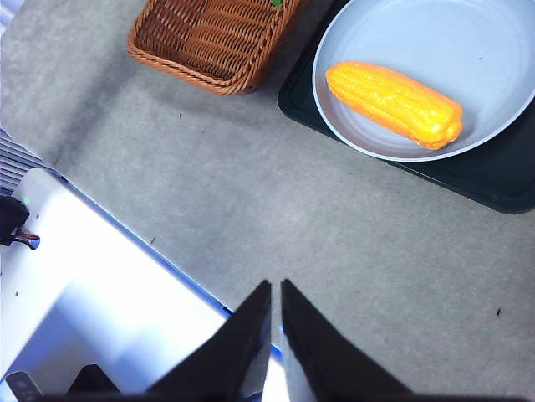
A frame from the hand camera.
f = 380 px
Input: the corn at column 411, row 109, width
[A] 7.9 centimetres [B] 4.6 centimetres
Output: [B] 4.6 centimetres
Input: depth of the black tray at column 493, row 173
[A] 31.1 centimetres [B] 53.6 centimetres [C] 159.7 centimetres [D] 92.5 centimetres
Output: [A] 31.1 centimetres
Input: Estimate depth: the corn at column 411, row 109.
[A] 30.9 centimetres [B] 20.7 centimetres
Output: [A] 30.9 centimetres
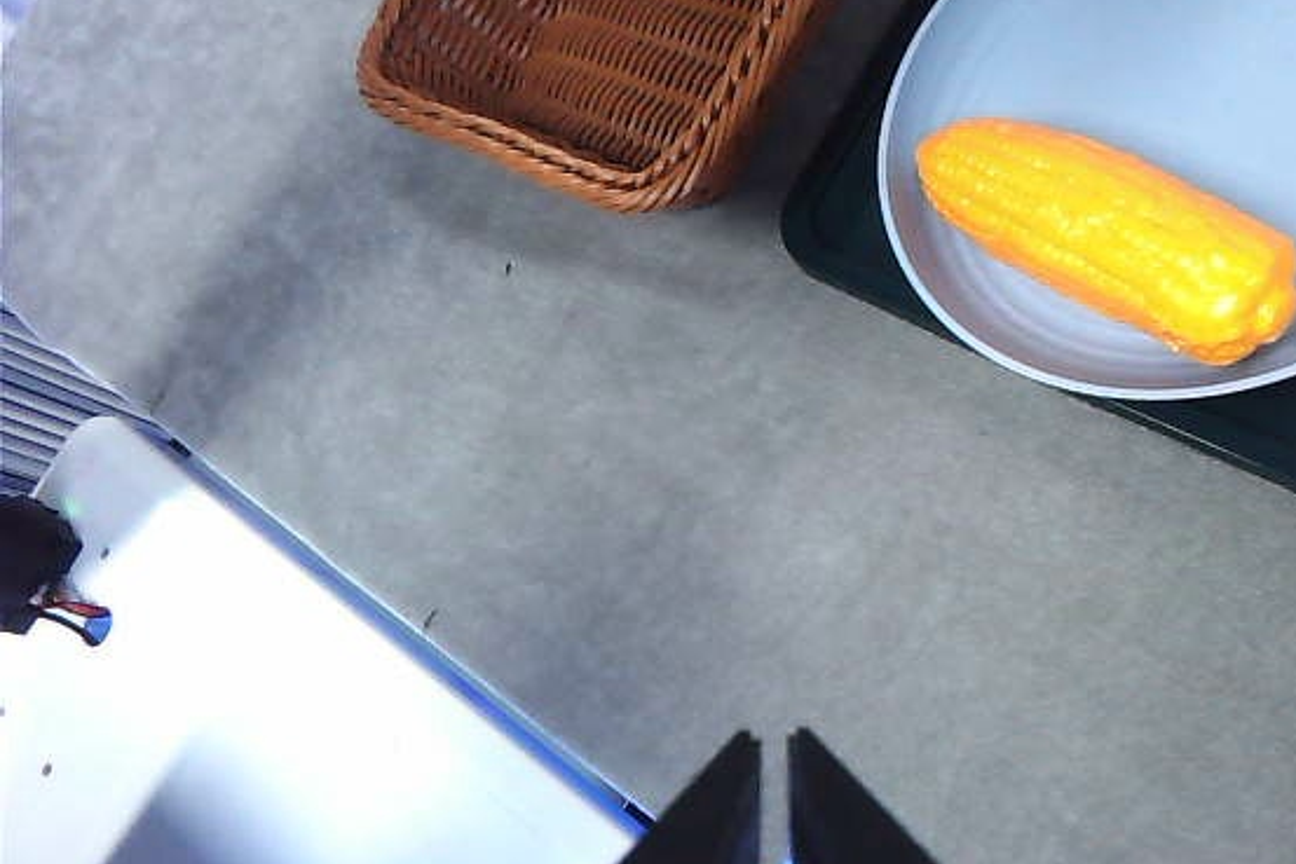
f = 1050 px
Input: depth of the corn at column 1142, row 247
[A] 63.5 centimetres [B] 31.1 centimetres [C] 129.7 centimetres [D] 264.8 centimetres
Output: [B] 31.1 centimetres
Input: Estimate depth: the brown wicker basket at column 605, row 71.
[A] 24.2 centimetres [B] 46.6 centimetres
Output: [B] 46.6 centimetres
